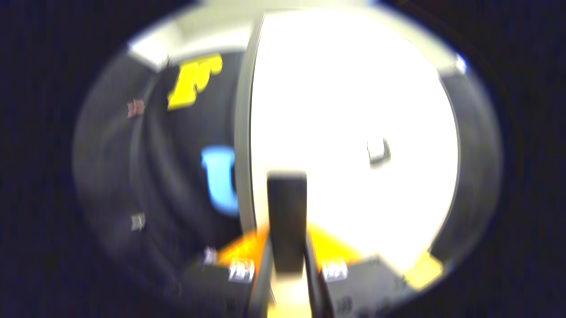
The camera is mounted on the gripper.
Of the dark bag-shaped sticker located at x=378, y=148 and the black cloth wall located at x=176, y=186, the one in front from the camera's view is the dark bag-shaped sticker.
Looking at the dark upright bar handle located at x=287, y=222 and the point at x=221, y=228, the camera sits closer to the dark upright bar handle located at x=287, y=222.
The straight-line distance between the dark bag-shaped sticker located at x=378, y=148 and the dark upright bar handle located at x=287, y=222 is 120 millimeters.
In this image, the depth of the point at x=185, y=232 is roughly 562 millimeters.
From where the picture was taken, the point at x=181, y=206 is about 580 millimeters away.
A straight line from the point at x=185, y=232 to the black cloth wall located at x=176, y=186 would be 292 millimeters long.
